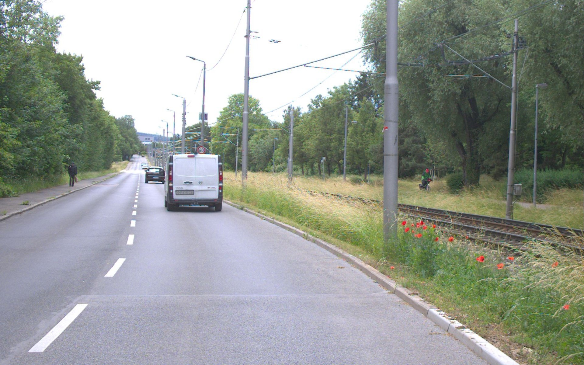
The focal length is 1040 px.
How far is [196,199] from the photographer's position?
3404 centimetres

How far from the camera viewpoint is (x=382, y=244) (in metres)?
17.2

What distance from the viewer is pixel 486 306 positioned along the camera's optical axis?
409 inches

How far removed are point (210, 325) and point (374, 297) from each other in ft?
9.23

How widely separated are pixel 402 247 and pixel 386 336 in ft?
23.6

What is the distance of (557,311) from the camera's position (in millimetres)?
9221

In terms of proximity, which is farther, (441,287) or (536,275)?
(441,287)

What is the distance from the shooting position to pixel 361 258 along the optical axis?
54.0 feet

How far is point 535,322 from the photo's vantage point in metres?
9.13

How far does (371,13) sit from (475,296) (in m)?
65.9

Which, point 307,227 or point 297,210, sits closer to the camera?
point 307,227

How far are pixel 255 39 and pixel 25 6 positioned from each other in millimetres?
15850

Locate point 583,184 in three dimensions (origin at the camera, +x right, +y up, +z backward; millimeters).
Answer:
(16172, -327, -57477)

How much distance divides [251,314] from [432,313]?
1.85 m

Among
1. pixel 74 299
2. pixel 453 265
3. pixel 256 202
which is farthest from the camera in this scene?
pixel 256 202

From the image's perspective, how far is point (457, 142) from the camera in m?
77.9

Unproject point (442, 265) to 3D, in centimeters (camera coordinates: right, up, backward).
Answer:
(198, -112, -1354)

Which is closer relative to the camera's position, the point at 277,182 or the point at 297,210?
the point at 297,210

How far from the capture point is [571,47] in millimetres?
49528

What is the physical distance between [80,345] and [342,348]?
7.42 ft

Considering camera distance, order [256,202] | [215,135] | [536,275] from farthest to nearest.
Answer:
[215,135]
[256,202]
[536,275]

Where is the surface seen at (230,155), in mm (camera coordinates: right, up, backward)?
(-1970, 774, -34379)

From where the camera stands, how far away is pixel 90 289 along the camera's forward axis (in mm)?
13049
